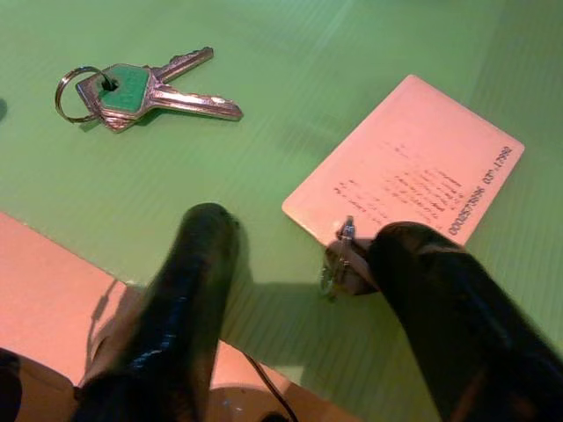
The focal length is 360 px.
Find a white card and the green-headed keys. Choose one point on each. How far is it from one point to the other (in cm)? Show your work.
White card: at (405, 171), depth ≈ 12.5 cm
Green-headed keys: at (132, 85), depth ≈ 13.0 cm
Difference across the image ≈ 10.2 cm
Depth difference = 13.0 - 12.5 = 0.5 cm
Total distance = sqrt(difference across the image^2 + depth difference^2) = sqrt(10.2^2 + 0.5^2) = 10.2 cm
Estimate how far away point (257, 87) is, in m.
0.143
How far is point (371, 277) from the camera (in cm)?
10.7
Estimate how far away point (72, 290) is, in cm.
64.8
